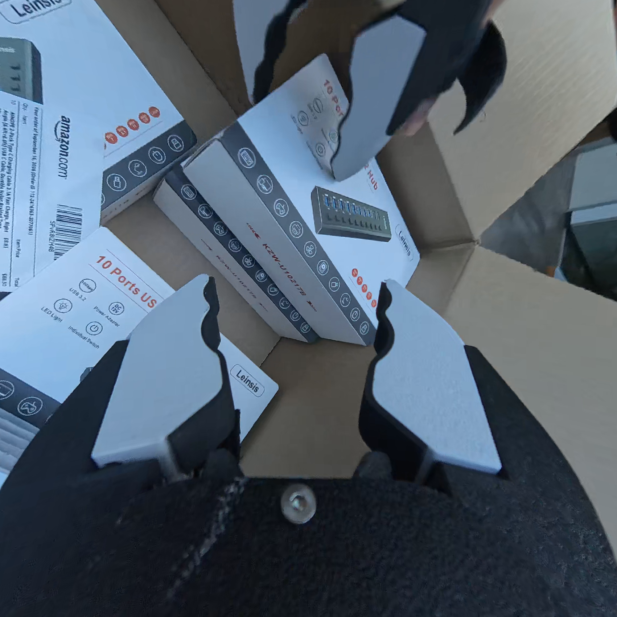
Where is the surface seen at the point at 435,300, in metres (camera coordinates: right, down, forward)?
(0.096, -0.006, 0.225)

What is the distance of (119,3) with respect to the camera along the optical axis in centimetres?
22.1

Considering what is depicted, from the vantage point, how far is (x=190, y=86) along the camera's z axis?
253 millimetres

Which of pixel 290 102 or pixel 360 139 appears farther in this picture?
pixel 290 102

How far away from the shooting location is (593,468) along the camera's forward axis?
148 millimetres

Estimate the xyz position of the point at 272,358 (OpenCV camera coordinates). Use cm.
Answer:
(-3.8, 5.1, 29.9)

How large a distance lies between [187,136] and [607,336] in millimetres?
302

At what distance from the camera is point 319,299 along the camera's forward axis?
0.707ft

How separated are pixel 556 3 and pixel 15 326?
1.316 ft

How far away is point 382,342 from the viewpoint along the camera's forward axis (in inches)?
4.04

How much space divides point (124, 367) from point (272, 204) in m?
0.128

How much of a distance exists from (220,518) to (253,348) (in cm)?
25.3

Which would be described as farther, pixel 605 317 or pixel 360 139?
pixel 605 317

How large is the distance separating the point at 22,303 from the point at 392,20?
0.215m

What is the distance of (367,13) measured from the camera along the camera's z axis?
166 mm

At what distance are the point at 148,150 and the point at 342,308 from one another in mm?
165

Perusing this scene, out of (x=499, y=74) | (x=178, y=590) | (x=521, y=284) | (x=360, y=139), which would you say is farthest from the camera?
(x=521, y=284)

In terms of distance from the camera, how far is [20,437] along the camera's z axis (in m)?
0.143

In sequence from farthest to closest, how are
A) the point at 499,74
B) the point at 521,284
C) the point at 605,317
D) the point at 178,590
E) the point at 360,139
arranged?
the point at 521,284 → the point at 605,317 → the point at 360,139 → the point at 499,74 → the point at 178,590

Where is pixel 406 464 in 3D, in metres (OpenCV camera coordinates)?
(0.022, 0.035, 0.067)

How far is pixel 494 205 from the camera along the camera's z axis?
235 mm

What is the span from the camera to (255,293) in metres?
0.260

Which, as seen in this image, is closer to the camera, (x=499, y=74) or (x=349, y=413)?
(x=499, y=74)
